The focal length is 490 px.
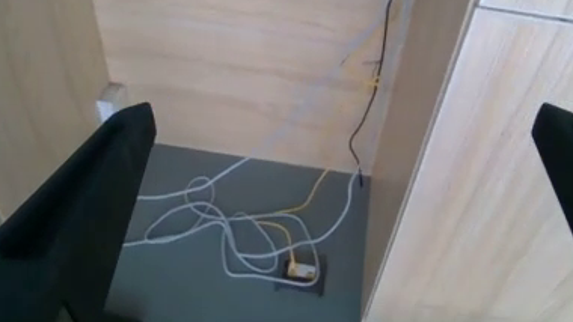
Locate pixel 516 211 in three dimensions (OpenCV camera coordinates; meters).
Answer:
(0.356, 0.078, 0.766)

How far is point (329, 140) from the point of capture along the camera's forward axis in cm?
140.6

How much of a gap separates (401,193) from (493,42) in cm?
32.9

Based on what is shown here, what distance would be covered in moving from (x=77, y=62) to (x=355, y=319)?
89.7 centimetres

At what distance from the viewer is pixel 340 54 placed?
120.7 centimetres

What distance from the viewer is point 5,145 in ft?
3.381

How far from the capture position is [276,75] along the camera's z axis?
1283mm

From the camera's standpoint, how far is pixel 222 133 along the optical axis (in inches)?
57.59

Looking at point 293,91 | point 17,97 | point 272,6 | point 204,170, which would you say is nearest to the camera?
point 17,97

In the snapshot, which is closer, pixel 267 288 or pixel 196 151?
pixel 267 288

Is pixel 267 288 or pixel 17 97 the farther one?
pixel 267 288

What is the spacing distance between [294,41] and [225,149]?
0.445 meters

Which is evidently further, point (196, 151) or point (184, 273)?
point (196, 151)

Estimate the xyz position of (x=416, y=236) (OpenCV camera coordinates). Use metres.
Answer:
(0.222, 0.130, 0.853)

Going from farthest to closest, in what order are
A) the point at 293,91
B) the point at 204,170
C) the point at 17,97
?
the point at 204,170, the point at 293,91, the point at 17,97

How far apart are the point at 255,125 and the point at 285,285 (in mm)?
448

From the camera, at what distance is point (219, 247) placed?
1.298 m

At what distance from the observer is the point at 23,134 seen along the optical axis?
1.076 metres

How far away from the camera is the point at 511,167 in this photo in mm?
701

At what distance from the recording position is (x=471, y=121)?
0.654m

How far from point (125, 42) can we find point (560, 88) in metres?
1.046

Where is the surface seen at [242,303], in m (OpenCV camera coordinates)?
(-0.104, 0.334, 1.203)

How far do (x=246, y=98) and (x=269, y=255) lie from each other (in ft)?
1.372
